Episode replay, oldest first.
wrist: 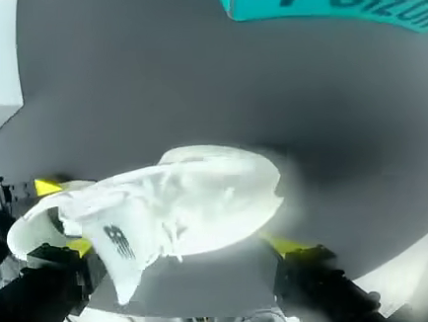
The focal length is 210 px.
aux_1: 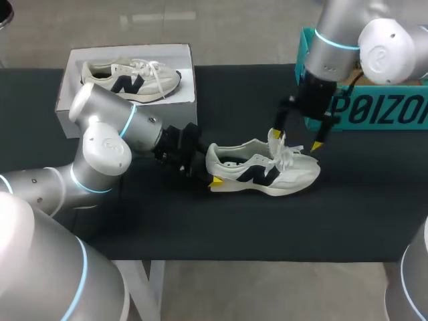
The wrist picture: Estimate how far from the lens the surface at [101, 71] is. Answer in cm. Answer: 20.4 cm
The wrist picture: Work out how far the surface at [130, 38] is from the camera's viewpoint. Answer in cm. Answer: 19.6 cm
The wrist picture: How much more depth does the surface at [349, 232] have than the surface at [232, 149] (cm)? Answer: 3.6 cm
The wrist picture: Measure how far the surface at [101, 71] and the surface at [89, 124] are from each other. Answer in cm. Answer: 6.7 cm
